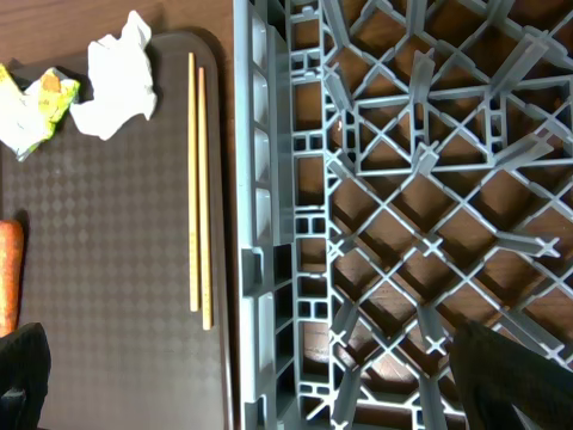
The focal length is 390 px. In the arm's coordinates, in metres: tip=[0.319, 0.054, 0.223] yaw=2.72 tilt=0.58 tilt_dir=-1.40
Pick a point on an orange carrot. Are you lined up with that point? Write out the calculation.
Orange carrot: at (7, 234)
Where the gripper would land: (353, 269)
Error right in the image ≈ -0.357 m
Error up in the image ≈ 0.024 m
Image right, in the arm's axes = (cos(yaw), sin(yaw)) = (cos(2.72), sin(2.72)) = (-0.912, 0.409)
Image up, in the arm's axes = (-sin(yaw), cos(yaw)) = (-0.409, -0.912)
Move = error right * image right + error up * image up = -0.357 * (-0.912, 0.409) + 0.024 * (-0.409, -0.912) = (0.316, -0.168) m
Target = tip + move = (0.319, 0.054) + (0.316, -0.168) = (0.635, -0.114) m
Length of the move = sqrt(0.316^2 + (-0.168)^2) = 0.358 m
Lined up (within 0.02 m)? 0.358 >= 0.02, so no
